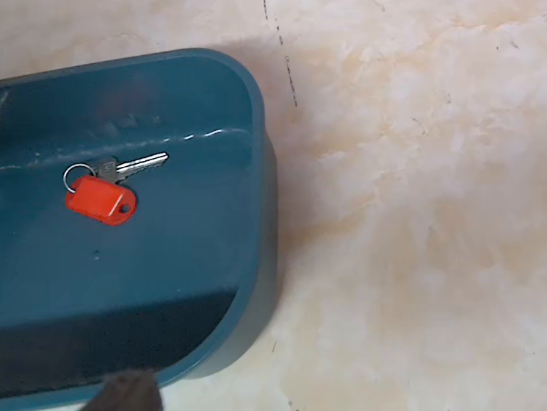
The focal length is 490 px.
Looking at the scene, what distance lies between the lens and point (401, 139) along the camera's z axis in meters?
0.304

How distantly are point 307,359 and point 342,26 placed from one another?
0.215 meters

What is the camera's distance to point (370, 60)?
1.096ft

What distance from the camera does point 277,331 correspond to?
0.939ft

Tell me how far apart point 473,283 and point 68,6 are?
0.385m

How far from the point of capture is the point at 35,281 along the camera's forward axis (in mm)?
343

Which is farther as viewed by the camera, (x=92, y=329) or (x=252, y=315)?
(x=92, y=329)

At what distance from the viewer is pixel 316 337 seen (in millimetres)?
278

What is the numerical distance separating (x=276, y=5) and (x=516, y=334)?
0.276 meters

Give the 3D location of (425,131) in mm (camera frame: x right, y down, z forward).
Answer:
(98, -44, 301)

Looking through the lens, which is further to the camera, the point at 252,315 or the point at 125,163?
the point at 125,163

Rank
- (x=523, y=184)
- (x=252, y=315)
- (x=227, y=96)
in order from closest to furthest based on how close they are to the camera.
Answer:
(x=252, y=315) < (x=523, y=184) < (x=227, y=96)

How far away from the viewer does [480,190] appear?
0.906ft

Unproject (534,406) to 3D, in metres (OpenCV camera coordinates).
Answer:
(0.126, 0.090, 0.232)

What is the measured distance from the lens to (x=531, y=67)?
0.293 m

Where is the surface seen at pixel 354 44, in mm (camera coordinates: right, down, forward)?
(59, -109, 343)

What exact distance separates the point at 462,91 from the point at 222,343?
0.202 meters

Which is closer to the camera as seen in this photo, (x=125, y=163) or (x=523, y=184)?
(x=523, y=184)

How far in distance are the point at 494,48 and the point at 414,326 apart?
0.181 meters

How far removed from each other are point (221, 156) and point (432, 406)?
0.186 meters

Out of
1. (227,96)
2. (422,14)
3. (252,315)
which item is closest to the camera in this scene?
(252,315)

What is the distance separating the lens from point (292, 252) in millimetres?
300

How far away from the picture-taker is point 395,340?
0.264m
